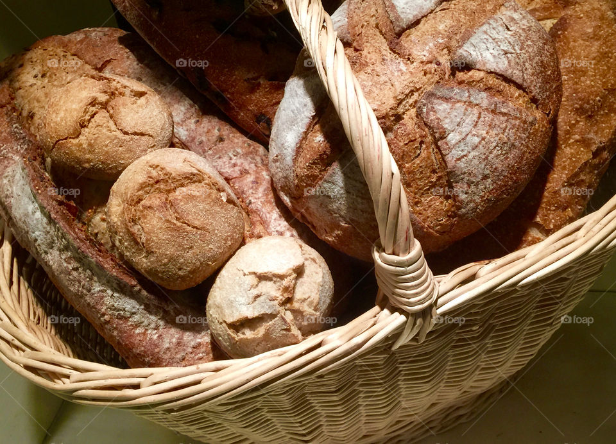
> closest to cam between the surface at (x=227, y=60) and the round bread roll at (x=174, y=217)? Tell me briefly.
The round bread roll at (x=174, y=217) is nearer the lens.
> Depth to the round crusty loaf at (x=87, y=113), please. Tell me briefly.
About 20.0 inches from the camera.
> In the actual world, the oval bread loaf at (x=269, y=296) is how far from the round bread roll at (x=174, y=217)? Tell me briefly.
Estimated: 3.2 inches.
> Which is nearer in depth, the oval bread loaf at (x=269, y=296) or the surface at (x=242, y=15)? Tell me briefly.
It looks like the oval bread loaf at (x=269, y=296) is nearer.
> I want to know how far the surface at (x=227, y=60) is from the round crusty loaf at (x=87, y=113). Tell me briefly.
That's roughly 4.6 inches.
